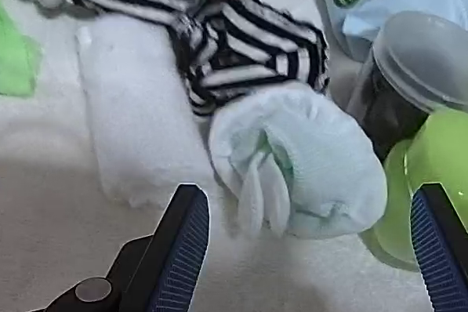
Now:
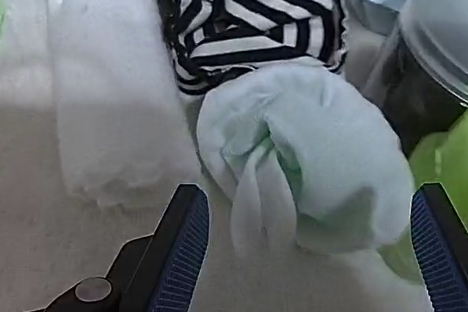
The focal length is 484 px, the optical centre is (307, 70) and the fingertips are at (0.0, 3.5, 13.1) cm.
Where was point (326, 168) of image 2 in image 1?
[314, 166]
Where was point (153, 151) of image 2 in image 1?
[174, 161]
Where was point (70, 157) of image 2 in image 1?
[105, 167]
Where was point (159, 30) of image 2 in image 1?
[174, 64]
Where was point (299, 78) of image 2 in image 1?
[290, 97]
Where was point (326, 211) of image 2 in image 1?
[315, 202]
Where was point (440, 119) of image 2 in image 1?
[409, 129]
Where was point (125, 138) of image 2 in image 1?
[150, 150]
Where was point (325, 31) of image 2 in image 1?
[311, 60]
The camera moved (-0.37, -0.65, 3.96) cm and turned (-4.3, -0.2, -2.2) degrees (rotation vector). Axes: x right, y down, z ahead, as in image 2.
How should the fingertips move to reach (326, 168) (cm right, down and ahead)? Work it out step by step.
Same point in image 1: (314, 166)
Lens distortion: small
Without the rotation = (314, 166) rotated by (4.3, 0.2, 2.2) degrees = (313, 129)
Shift in y = 129 - 168 = -39 px
Pixels from centre = 129 - 70 = 59 px
Depth = (focal length * move down - pixels from centre * move ahead) / shift = (484 * (-0.65) - 59 * 3.96) / (-39) = (-314.6 - 233.64) / (-39) = -548.24 / (-39) = 14.1 cm
Right of the camera = (x - centre x) * depth / focal length = (326 - 307) * 14.1 / 484 = 0.6 cm
Down from the camera = (y - centre y) * depth / focal length = (168 - 70) * 14.1 / 484 = 2.9 cm
From the fingertips = (right, down, depth) - fingertips = (0.6, 2.9, 14.1) - (0.0, 3.5, 13.1) = (0.6, -0.6, 1.0) cm
Would closing now pinch that exact spot? maybe
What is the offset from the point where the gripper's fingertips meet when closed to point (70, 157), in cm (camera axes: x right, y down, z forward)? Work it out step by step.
Same point in image 1: (105, 167)
Lens distortion: too large to triangulate
Depth ~ 14.3 cm
Right of the camera ~ -7.7 cm
Down from the camera ~ 2.9 cm
From the fingertips = (right, down, depth) - fingertips = (-7.7, 2.9, 14.3) - (0.0, 3.5, 13.1) = (-7.7, -0.6, 1.2) cm
Would closing now pinch that exact spot? no
